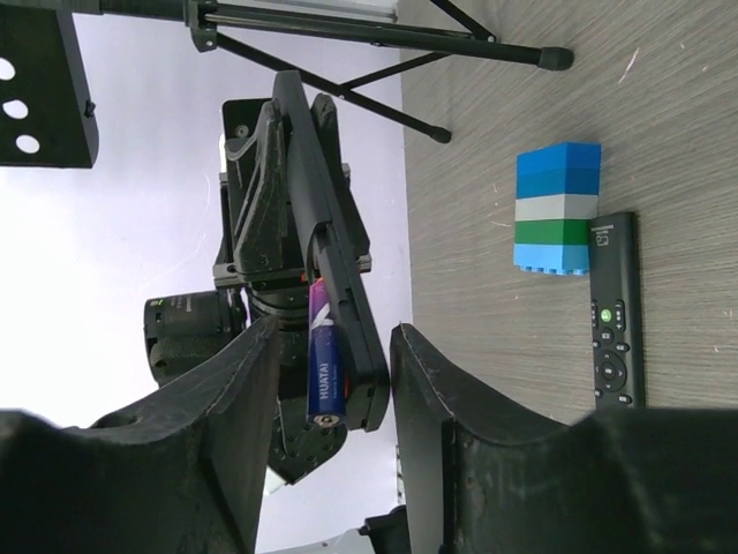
Input: Say the depth of the spot at (542, 185).
Output: Looks like 16.0 inches.
Input: What distance separates the spot at (735, 91) from the camera?
Output: That's 11.5 inches.
Input: Distance, the spot at (549, 121) to the spot at (381, 152)?
Output: About 16.2 inches, straight-line.
Input: Quick one: depth of the spot at (381, 152)?
Output: Its depth is about 32.6 inches.
Input: What's the spatial distance between the spot at (735, 91) and the spot at (482, 104)?
Output: Just about 11.3 inches.
Input: How far is the spot at (482, 104) from me, looking through this camera?
Output: 21.8 inches, roughly.
Input: distance camera the spot at (362, 322)
Output: I'd say 5.3 inches.
Input: From the camera's point of view, is the spot at (435, 96) or the spot at (549, 121) farther away?
Output: The spot at (435, 96) is more distant.
